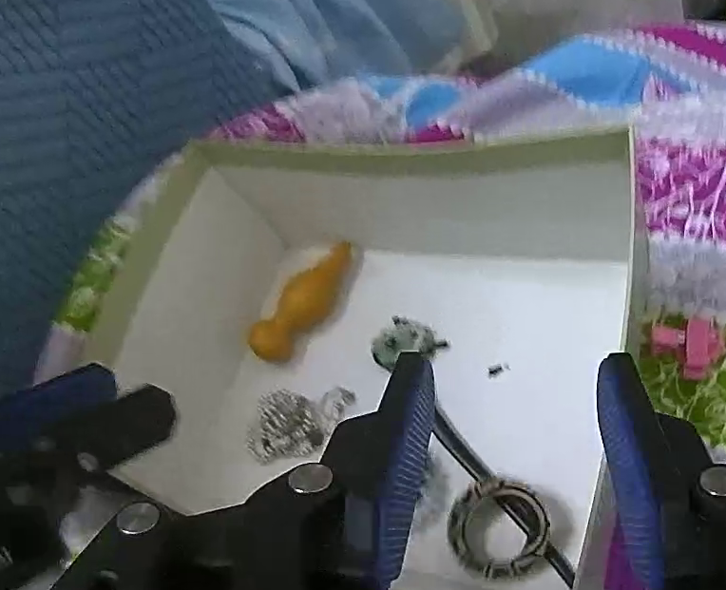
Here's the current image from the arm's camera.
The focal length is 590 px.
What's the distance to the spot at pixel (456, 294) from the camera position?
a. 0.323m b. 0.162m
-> a
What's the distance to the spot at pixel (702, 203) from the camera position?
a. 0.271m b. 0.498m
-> a
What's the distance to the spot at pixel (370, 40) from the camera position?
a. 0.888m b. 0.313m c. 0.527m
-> c
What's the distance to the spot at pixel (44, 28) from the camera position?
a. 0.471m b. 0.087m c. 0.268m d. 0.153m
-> c
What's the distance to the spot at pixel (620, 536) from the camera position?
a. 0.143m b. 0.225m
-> b
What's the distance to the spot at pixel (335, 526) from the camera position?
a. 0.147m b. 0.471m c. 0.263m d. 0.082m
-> d
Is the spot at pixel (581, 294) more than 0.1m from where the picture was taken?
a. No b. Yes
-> b
